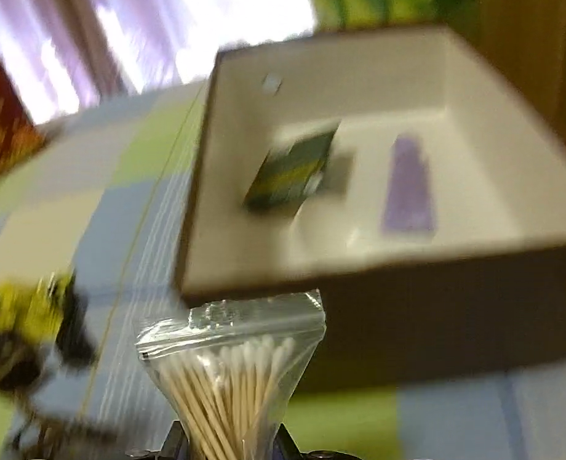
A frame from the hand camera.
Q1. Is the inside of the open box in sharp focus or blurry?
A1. Blurry

Q2. What is the distance between point 494,88 and the open brown box @ 443,52, measured point to point?
A2. 12.2 centimetres

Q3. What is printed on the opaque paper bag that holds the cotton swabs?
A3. The cotton swabs are in a clear plastic zip bag, not an opaque paper one.

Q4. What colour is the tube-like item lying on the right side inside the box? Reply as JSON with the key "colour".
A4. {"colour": "purple"}

Q5. Which is closer to the camera if you compare the green packet @ 293,169 and point 494,88?
A5. point 494,88

Q6. Say which is nearer to the lens: the open brown box @ 443,52 or point 197,262.
A6. point 197,262

